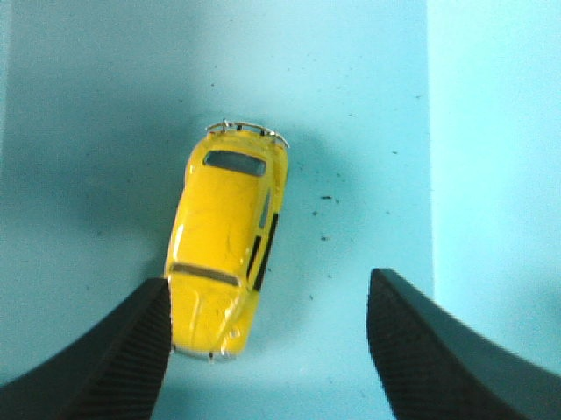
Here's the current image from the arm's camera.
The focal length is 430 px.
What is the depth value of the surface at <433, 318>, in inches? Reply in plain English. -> The surface at <433, 318> is at a depth of 3.3 in.
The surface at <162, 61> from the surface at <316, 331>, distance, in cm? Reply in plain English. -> The vector from the surface at <162, 61> to the surface at <316, 331> has a length of 15.8 cm.
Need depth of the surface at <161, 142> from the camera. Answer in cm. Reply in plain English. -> The surface at <161, 142> sits 22.1 cm from the camera.
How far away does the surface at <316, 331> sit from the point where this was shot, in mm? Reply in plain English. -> The surface at <316, 331> has a depth from the camera of 207 mm.
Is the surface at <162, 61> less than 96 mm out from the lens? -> Nope.
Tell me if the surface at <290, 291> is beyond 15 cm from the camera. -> Yep.
